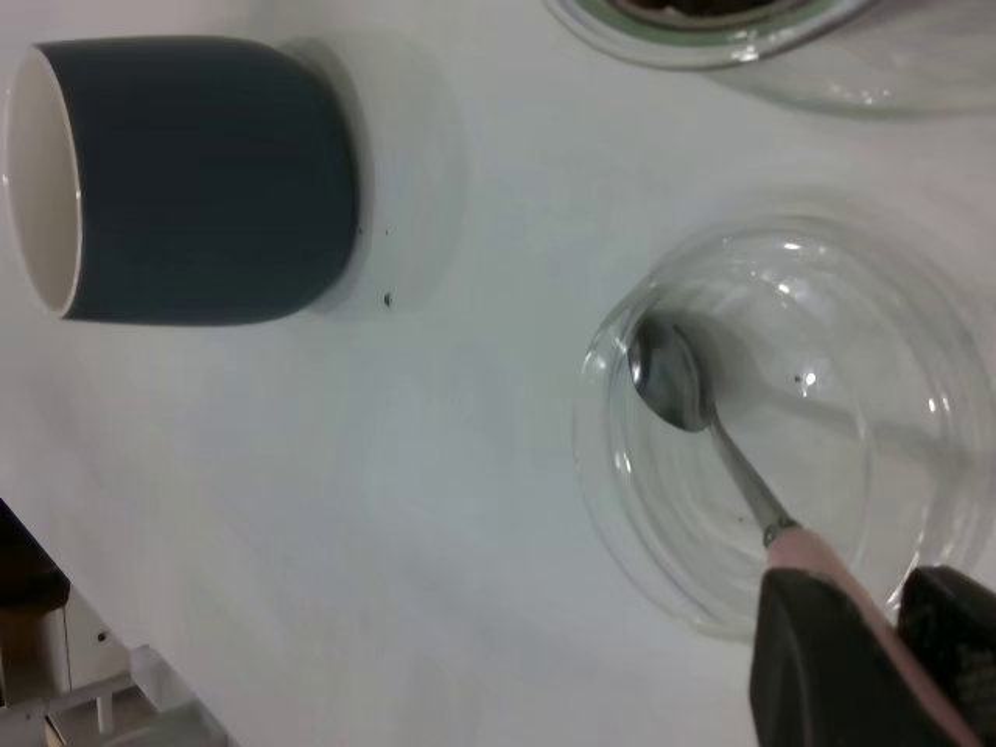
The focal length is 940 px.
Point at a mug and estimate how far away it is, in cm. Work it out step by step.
Position in the image: (187, 179)
Edges: (182, 36), (182, 326)
Apparent size = 326 - 36 = 290 px
Real size ≈ 8.9 cm
Distance from the camera = focal length * real size / apparent size = 940 * 8.9 / 290 = 28.8 cm
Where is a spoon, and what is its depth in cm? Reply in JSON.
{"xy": [693, 397], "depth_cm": 21.0}
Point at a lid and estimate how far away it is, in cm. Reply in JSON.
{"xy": [778, 420], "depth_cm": 20.2}
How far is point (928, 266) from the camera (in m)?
0.174
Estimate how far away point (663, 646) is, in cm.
23.9
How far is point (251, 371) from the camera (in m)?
0.394
